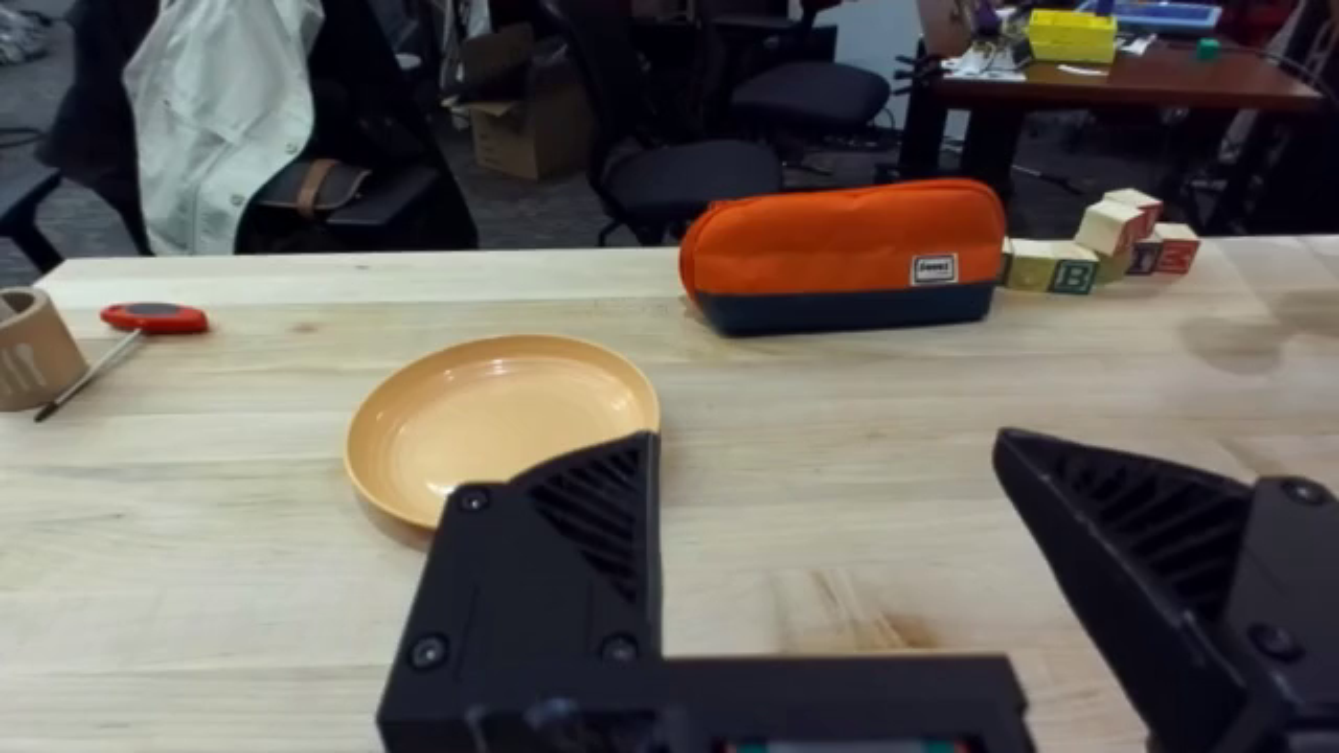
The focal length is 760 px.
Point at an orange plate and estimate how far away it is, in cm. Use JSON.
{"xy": [509, 400], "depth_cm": 48.9}
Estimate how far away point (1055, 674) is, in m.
0.33
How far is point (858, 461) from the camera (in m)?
0.44
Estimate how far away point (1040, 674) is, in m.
0.33
